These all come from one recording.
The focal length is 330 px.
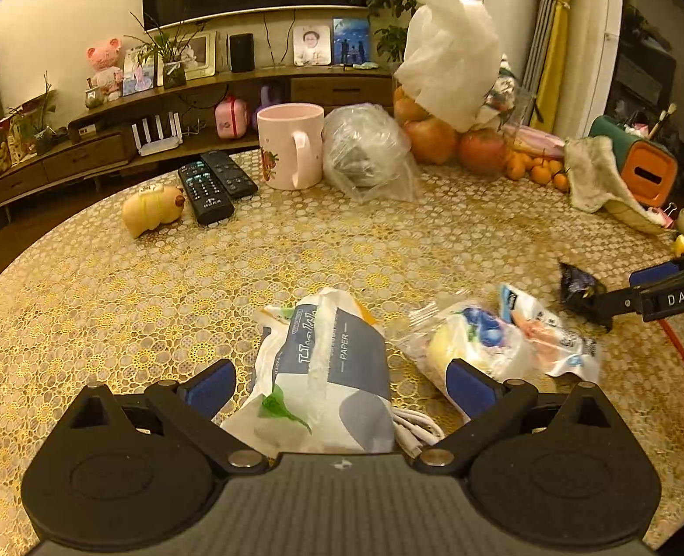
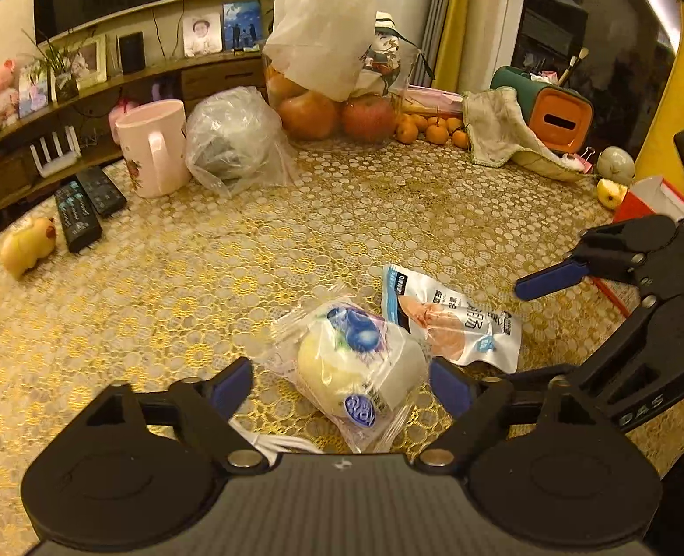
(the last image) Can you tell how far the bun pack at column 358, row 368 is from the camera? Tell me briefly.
6.0 in from the camera.

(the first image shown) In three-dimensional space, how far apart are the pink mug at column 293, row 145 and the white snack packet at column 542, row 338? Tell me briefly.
Looks like 12.4 in.

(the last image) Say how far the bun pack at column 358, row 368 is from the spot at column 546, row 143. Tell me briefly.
Around 23.4 in.

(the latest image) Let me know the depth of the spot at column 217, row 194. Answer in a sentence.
I'd say 12.9 in.

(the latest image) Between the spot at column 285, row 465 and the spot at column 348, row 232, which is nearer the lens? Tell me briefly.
The spot at column 285, row 465.

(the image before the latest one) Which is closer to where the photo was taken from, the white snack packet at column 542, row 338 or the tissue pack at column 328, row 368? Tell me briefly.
Going with the tissue pack.

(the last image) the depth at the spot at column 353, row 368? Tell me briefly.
Roughly 6.0 in from the viewpoint.

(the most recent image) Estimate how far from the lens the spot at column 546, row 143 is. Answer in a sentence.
The camera is 19.6 in from the spot at column 546, row 143.

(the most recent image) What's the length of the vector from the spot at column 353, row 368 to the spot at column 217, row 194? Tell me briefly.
Roughly 10.3 in.

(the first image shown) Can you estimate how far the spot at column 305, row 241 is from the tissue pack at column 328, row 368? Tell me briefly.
Roughly 7.2 in.

